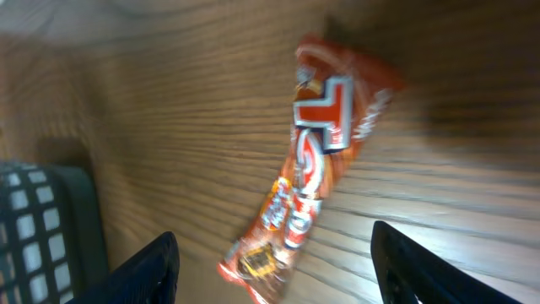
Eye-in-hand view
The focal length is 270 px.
### how much sideways and how much vertical for the gripper to target the snack bag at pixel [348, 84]
Give it in meters. Reply in plain English.
The horizontal and vertical correction to target the snack bag is 0.034 m right and 0.049 m up.

### Tell me whether the jaws would still fall short of the snack bag once pushed 0.02 m along their axis. (Y/N)
Y

